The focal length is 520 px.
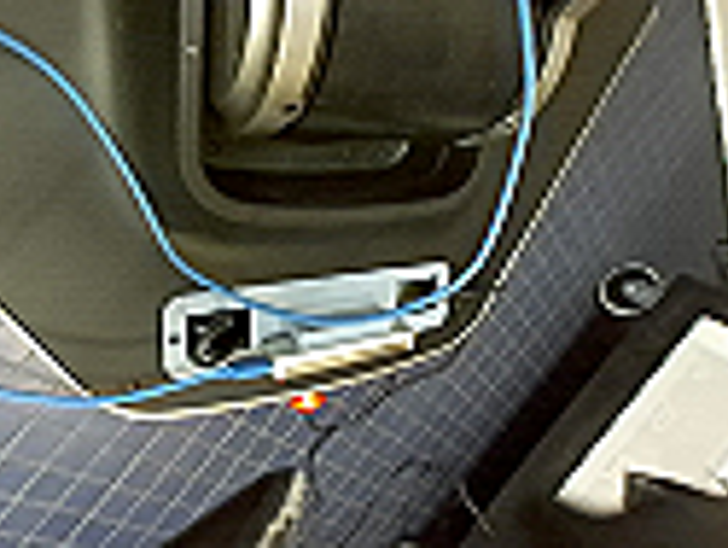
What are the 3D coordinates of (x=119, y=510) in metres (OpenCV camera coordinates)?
(-0.337, 0.326, 0.705)

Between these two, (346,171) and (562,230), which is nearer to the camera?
(346,171)

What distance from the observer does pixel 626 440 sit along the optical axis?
3.237ft

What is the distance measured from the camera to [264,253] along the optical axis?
312 mm

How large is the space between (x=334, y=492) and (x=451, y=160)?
2.535ft

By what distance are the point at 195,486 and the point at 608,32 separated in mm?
764

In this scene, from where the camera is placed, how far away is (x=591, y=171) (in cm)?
105.8

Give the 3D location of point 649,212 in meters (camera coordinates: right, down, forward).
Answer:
(0.679, -0.145, 1.248)

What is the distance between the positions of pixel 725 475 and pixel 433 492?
557 millimetres

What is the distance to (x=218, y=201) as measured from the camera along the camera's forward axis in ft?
0.875

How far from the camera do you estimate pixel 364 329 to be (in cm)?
34.4

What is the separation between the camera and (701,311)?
3.413 ft

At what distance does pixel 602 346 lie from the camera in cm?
135.6

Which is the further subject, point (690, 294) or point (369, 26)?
point (690, 294)

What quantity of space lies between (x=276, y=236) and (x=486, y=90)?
0.141 metres

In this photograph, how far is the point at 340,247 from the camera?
1.123ft

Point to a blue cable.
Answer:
(107, 142)

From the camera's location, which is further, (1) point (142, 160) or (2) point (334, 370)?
(2) point (334, 370)
